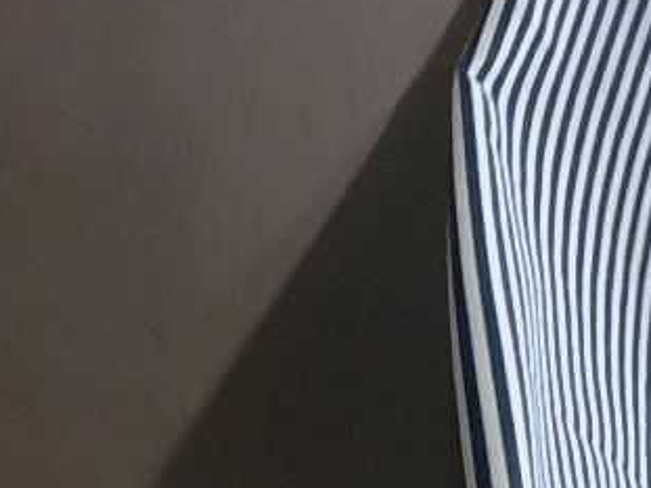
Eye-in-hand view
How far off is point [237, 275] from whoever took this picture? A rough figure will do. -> 257 mm
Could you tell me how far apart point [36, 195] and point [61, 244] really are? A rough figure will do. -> 13 mm
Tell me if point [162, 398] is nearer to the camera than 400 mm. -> Yes
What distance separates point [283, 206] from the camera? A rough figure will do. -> 262 mm
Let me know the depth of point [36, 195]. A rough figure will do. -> 247 mm
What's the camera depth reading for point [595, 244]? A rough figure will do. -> 282 mm
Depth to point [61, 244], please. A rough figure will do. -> 248 mm
